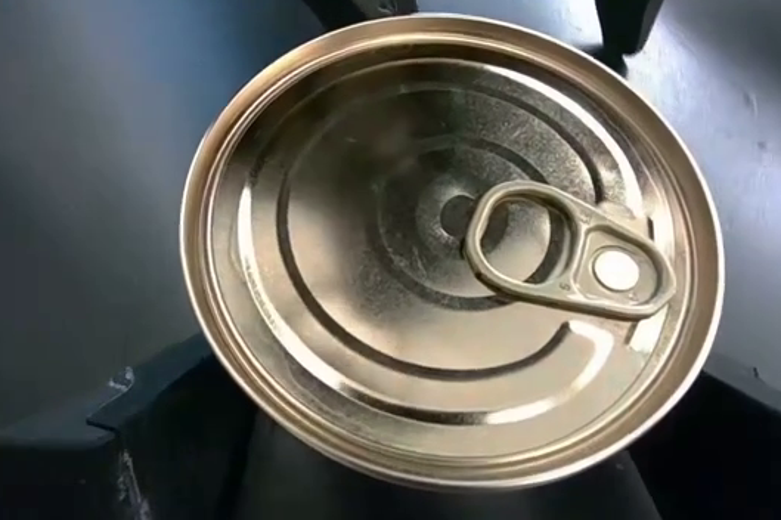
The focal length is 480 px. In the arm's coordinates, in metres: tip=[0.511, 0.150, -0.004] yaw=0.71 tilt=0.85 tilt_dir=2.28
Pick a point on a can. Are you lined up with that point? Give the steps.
Can: pixel (456, 121)
Going straight down, the gripper lands at: (437, 334)
Error right in the image ≈ 0.001 m
Error up in the image ≈ 0.028 m
Image right, in the arm's axes = (cos(yaw), sin(yaw)) = (cos(0.71), sin(0.71)) = (0.758, 0.652)
Image up, in the arm's axes = (-sin(yaw), cos(yaw)) = (-0.652, 0.758)
Move = error right * image right + error up * image up = 0.001 * (0.758, 0.652) + 0.028 * (-0.652, 0.758) = (-0.017, 0.022) m
New position = tip + move = (0.511, 0.150) + (-0.017, 0.022) = (0.494, 0.172) m
Distance to move = sqrt((-0.017)^2 + 0.022^2) = 0.028 m
Lined up (within 0.02 m)? 0.028 >= 0.02, so no
